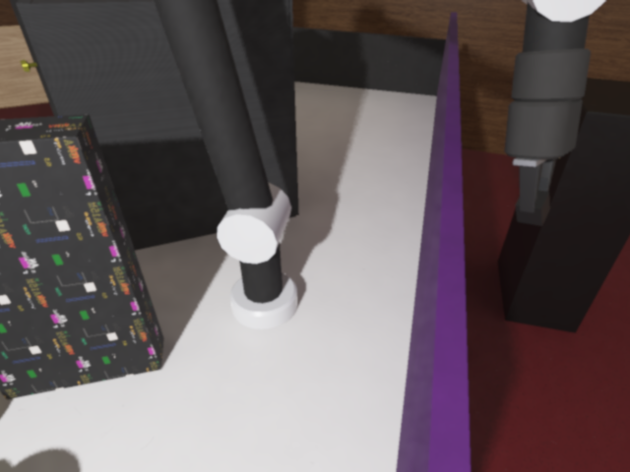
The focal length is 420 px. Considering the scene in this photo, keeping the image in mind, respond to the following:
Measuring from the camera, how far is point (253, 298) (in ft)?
1.969

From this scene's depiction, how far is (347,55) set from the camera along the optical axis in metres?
1.456

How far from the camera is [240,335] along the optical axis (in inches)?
23.70

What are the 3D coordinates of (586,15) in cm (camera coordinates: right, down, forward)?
(24.8, -20.3, 36.8)

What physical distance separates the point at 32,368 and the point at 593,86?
148.6cm

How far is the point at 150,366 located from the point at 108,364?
0.047 meters

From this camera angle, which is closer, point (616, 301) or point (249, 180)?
point (249, 180)

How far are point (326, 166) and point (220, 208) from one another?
337 mm

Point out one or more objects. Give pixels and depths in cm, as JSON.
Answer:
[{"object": "box", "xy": [33, 255], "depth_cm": 42.2}]

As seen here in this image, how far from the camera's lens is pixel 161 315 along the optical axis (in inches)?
25.03

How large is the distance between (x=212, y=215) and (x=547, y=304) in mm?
1213

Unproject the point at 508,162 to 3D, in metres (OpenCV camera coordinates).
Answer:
(1.207, -0.458, 2.539)

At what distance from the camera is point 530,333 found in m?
1.455

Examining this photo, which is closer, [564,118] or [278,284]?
[564,118]

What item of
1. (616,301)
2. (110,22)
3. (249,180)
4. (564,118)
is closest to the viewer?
(564,118)

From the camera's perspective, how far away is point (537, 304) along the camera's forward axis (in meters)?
1.419

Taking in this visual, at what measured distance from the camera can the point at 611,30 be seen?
2095 mm

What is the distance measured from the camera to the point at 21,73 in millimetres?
1519
